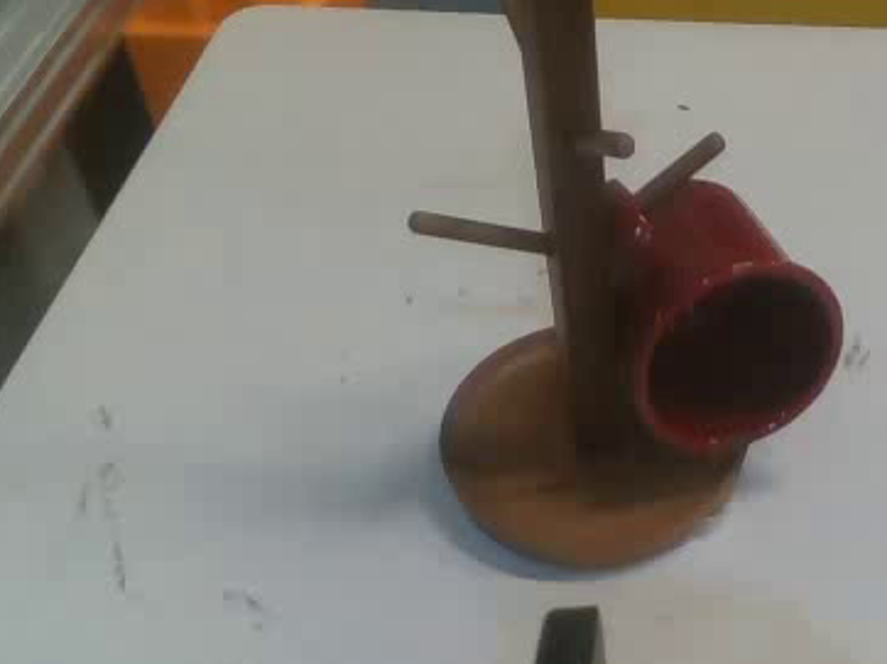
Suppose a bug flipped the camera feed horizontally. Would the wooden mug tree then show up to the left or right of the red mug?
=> Right
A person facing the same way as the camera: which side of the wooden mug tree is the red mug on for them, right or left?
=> Right
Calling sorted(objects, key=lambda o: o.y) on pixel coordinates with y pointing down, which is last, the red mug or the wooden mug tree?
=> The wooden mug tree
